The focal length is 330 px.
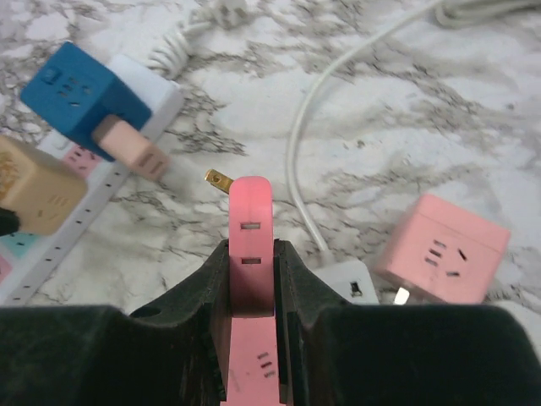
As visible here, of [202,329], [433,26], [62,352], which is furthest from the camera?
[433,26]

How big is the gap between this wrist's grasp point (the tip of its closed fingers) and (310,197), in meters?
0.147

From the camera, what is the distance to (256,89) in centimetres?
32.1

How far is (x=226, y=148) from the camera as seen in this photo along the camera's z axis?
0.311 m

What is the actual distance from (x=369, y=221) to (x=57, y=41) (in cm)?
39.6

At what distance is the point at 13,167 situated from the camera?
9.25 inches

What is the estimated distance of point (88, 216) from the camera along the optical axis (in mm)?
304

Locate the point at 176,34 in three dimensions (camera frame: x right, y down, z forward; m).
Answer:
(-0.098, -0.173, 0.332)

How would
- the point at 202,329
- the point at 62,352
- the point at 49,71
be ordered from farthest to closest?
the point at 49,71 → the point at 202,329 → the point at 62,352

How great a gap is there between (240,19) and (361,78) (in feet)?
0.470

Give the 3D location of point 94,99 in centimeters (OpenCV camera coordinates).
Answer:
(-12.9, -7.6, 23.6)

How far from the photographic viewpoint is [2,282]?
27.8 cm

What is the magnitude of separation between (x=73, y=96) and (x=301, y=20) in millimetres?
226

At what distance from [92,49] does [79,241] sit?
0.215 metres

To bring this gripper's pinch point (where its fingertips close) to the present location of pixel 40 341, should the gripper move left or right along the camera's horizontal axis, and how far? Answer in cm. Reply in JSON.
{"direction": "left", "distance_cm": 1.7}

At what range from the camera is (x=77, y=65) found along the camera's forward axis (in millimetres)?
244

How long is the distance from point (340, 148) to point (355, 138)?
0.016m

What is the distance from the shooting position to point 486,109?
0.934 feet

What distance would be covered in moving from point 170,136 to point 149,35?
127mm

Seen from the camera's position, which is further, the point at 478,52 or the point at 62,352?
the point at 478,52

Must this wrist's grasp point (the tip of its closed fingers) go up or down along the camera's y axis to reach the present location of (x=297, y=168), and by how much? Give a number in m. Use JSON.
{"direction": "up", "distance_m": 0.052}

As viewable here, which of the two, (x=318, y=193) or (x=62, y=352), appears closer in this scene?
(x=62, y=352)

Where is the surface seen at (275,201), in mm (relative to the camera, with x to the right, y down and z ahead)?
(2, -3, 291)

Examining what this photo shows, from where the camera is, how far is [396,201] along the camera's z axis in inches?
10.90

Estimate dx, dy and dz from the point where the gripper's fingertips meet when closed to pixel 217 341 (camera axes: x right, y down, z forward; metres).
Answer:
(-0.010, 0.019, -0.056)

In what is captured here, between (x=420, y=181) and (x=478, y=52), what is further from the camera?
(x=478, y=52)

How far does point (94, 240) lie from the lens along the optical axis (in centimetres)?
30.8
